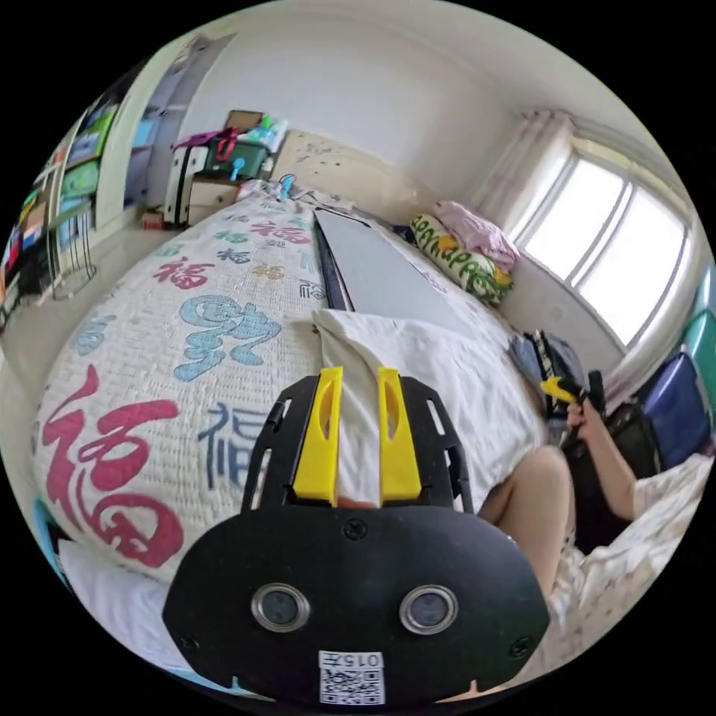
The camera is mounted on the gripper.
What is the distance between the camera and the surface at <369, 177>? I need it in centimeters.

221.4 centimetres

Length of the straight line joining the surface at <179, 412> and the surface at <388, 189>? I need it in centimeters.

344.3 centimetres

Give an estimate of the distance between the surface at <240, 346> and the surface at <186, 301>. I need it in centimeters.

19.5 centimetres

